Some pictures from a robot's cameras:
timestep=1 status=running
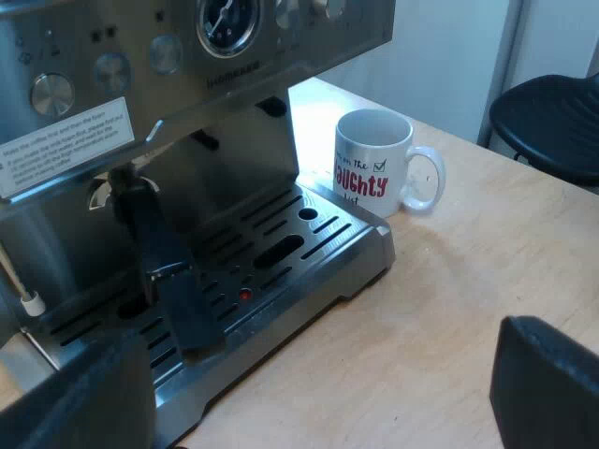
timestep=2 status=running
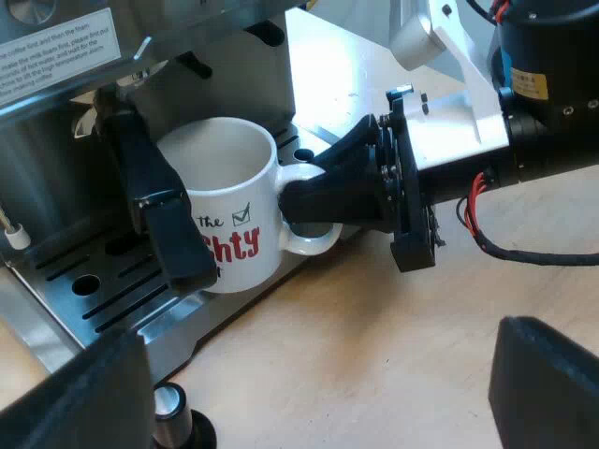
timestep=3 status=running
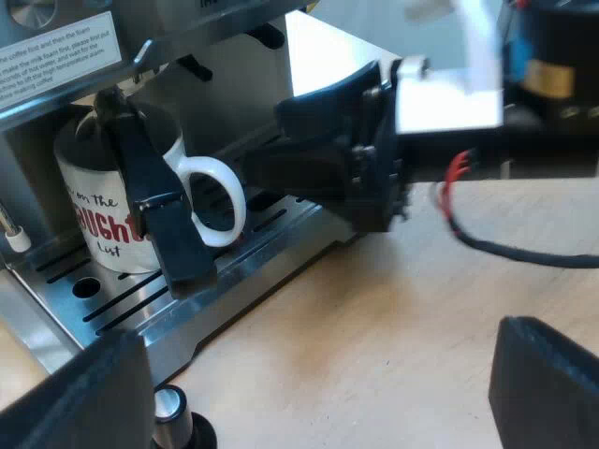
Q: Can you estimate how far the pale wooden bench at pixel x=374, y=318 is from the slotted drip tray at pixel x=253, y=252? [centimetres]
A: 11.3 cm
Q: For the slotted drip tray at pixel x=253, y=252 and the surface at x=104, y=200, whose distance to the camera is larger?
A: The slotted drip tray at pixel x=253, y=252
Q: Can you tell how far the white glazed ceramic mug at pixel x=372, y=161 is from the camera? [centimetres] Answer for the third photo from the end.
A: 56.4 cm
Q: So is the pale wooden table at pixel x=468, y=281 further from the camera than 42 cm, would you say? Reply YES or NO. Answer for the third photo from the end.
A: YES
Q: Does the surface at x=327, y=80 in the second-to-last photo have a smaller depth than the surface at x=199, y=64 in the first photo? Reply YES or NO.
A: NO
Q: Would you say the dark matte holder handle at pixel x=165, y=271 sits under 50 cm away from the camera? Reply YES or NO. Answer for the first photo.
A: YES
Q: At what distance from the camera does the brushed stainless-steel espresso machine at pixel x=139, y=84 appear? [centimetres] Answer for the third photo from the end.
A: 27.9 cm
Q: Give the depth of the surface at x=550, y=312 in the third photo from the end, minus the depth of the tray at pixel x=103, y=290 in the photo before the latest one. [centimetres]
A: 11.5 cm
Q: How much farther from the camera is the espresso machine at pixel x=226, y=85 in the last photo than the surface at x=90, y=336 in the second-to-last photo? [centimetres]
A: 10.0 cm
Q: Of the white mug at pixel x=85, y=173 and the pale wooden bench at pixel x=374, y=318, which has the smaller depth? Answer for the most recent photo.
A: The white mug
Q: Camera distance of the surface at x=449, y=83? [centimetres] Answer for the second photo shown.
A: 71.8 cm
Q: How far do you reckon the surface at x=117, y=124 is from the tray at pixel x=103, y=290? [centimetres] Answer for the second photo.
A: 14.8 cm
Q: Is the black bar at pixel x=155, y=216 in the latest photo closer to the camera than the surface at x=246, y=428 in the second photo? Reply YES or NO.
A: YES
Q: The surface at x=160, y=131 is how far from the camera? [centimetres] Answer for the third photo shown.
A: 38.4 cm
